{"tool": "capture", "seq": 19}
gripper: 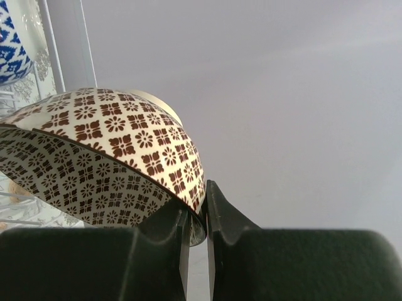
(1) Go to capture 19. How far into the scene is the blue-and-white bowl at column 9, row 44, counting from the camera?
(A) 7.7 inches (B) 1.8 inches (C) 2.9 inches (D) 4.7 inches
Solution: A
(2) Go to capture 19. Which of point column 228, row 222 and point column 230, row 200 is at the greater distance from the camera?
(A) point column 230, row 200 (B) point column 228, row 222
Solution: A
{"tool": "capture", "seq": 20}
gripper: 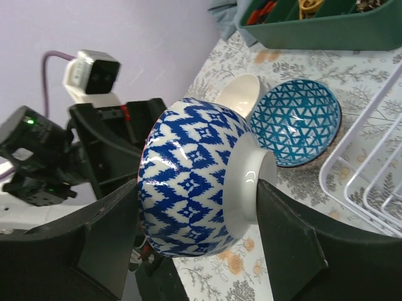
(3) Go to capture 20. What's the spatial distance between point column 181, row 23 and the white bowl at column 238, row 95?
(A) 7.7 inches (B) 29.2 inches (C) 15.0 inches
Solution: C
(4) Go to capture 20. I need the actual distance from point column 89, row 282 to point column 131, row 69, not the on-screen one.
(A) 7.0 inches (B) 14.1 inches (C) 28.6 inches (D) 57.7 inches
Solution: C
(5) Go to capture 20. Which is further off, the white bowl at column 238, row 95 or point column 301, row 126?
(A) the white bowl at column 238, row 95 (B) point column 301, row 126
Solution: A
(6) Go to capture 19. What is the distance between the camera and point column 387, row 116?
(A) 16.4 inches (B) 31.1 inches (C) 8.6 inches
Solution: A
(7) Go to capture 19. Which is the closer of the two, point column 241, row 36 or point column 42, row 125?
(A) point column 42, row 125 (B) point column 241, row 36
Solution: A
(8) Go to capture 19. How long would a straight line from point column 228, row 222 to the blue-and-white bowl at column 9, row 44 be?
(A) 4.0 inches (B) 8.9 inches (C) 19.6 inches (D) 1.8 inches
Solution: B
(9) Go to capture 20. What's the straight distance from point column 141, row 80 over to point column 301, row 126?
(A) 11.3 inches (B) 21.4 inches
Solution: B
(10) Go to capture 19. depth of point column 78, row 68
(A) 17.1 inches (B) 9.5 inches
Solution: A
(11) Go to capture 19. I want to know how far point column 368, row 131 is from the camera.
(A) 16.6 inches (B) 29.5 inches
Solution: A
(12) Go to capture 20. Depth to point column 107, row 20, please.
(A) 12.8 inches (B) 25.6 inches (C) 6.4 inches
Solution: B
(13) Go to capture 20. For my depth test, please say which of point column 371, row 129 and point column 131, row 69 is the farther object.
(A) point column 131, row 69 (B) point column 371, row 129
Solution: A
